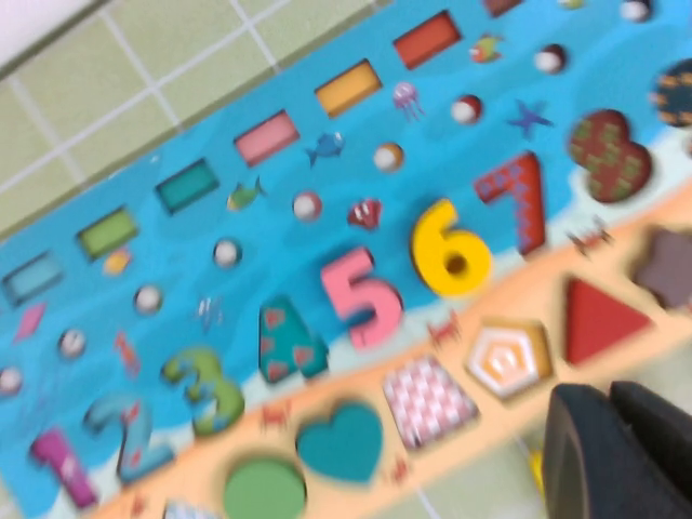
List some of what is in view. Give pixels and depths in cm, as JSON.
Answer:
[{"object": "pentagon", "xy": [508, 358], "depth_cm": 29.0}]

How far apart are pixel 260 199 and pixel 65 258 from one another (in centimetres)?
9.4

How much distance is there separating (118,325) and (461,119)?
0.180 m

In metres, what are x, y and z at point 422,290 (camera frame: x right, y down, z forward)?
(0.033, 0.011, 0.289)

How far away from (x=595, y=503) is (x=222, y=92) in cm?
26.1

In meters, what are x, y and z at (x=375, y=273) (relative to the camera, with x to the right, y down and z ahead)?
(0.012, 0.003, 0.290)

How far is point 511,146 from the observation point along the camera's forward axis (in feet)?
0.943

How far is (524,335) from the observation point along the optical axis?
289mm

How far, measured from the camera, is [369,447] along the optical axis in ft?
0.948

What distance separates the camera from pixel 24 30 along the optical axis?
0.308m

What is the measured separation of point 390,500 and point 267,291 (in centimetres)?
10.9

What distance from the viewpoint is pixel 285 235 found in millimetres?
294

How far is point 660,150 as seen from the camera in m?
0.286

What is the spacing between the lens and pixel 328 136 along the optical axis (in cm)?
29.2

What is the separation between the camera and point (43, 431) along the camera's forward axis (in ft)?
0.987
